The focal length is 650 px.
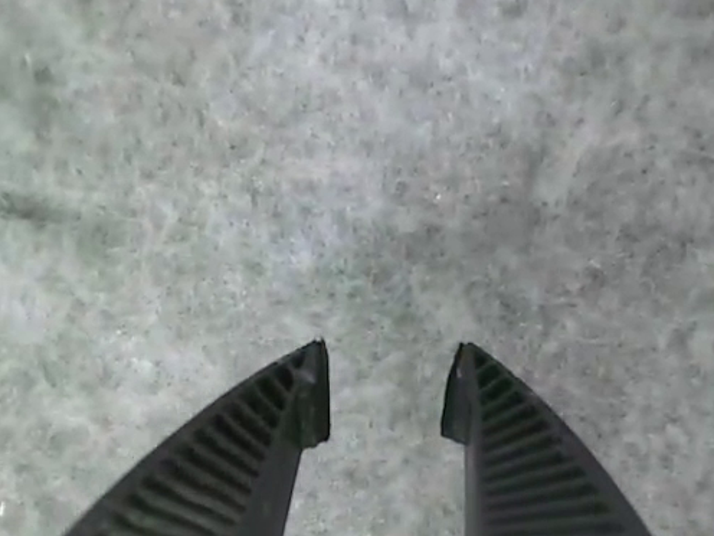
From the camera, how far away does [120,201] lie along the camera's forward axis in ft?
0.48

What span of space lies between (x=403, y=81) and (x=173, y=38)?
0.05 m

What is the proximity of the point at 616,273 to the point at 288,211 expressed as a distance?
0.07 metres

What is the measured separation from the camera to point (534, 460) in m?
0.10

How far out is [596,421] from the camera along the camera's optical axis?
0.15 meters

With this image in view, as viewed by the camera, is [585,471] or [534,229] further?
[534,229]

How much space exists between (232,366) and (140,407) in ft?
0.08

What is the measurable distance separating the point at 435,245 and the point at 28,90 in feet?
0.32

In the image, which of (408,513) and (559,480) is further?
(408,513)

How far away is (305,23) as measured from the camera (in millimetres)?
141

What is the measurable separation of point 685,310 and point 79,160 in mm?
140

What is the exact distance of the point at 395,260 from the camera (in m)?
0.15

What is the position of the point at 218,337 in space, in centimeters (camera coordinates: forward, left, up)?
(15.2, 3.2, -1.6)

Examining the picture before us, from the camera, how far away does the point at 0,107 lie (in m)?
0.15

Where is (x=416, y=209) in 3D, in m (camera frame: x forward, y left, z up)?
(0.145, -0.013, 0.013)

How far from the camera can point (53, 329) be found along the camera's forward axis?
15.3 cm

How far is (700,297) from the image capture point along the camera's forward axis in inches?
5.78

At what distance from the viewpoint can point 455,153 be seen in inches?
5.66

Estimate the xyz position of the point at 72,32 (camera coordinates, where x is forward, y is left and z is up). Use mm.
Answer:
(144, 63, 52)

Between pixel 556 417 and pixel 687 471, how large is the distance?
0.06 m

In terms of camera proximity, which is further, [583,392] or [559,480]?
[583,392]
